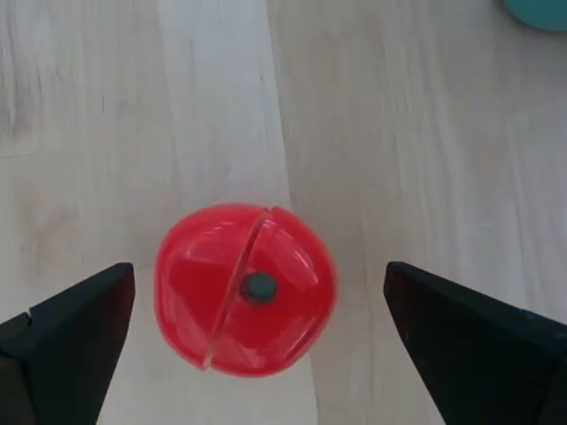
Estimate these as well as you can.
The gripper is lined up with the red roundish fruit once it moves 0.5 centimeters to the left and 0.3 centimeters down.
